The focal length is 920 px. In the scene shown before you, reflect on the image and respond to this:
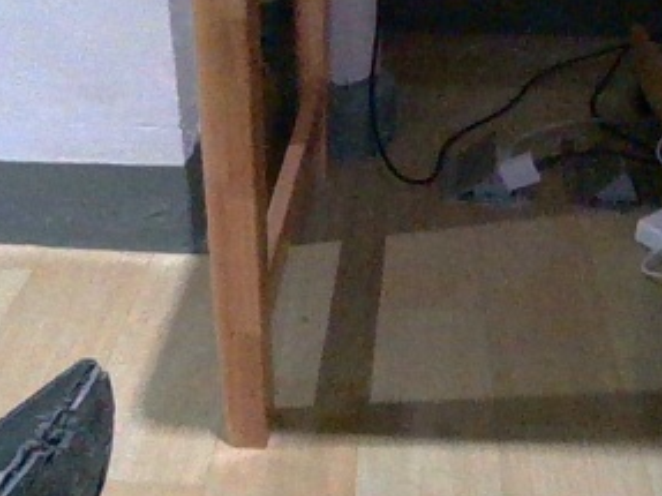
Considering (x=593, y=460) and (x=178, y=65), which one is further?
(x=178, y=65)

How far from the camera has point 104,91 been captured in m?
1.094

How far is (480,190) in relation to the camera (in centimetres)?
112.4

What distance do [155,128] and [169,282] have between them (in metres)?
0.227

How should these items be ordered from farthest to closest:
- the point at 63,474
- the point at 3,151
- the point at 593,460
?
the point at 3,151
the point at 593,460
the point at 63,474

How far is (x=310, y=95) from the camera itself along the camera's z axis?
1056mm

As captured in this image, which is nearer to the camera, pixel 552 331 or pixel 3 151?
pixel 552 331

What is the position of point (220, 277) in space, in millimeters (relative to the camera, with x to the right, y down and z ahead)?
(-82, 22, 696)

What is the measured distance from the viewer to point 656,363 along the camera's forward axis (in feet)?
2.834

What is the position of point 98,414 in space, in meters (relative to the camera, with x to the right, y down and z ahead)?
(-0.024, 0.017, 0.099)

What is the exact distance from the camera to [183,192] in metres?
1.102

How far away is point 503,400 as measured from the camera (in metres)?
0.827

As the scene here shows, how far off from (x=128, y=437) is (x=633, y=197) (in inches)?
25.90

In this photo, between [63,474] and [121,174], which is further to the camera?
[121,174]

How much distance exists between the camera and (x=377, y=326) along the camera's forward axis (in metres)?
0.912

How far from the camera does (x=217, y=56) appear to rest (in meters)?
0.591

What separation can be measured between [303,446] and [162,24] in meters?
0.514

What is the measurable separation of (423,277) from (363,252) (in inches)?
3.01

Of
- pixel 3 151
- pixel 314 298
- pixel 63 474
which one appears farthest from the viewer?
pixel 3 151

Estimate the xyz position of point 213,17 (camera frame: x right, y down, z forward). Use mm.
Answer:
(-73, -145, 577)

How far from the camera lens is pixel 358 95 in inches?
45.59

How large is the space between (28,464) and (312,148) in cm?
97.9

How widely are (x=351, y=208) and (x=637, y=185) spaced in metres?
0.360
